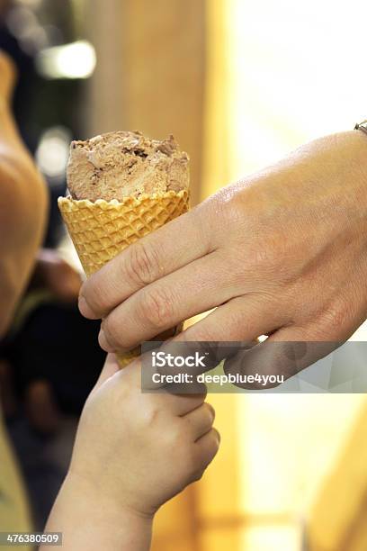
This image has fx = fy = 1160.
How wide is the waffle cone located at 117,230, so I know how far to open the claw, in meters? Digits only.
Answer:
0.058
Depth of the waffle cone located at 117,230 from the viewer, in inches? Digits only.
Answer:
21.0
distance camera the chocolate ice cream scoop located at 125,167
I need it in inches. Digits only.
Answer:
20.9
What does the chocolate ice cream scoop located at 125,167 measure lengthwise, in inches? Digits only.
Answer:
2.2
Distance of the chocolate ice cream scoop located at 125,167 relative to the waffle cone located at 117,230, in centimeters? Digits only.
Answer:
2.9
